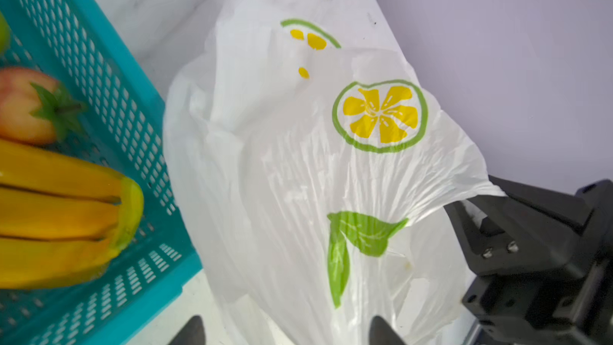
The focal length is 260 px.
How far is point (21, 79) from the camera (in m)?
0.20
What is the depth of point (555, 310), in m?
0.14
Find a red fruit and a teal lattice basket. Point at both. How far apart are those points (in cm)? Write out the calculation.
Red fruit: at (3, 106), depth ~ 20.0 cm
Teal lattice basket: at (46, 320), depth ~ 21.5 cm
Gap across the image ~ 16.5 cm
Depth gap = 21.5 - 20.0 = 1.5 cm
Distance = sqrt(gap across the image**2 + depth gap**2) = sqrt(16.5**2 + 1.5**2) = 16.6 cm
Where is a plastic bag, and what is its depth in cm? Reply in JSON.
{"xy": [378, 165], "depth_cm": 15.7}
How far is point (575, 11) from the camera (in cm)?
41.2
